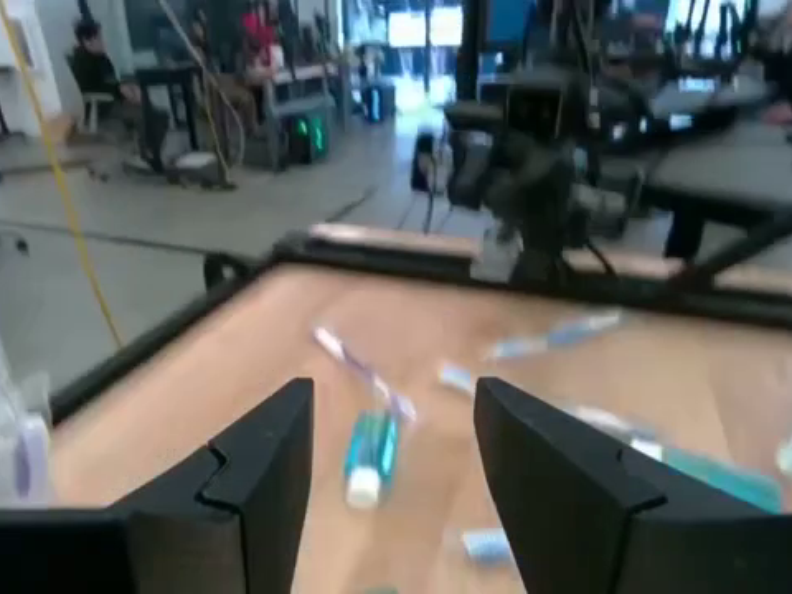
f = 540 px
Right now, the plastic-wrapped toothbrush at (398, 403) is three hundred eighty-eight millimetres from the gripper tips.
Looking down the gripper's axis, the fingertips are behind the white cap at (365, 480) by two hundred nineteen millimetres.
In the end effector frame, the vertical misalignment between the approach axis and the white cap at (365, 480) is one hundred ninety-five millimetres down.
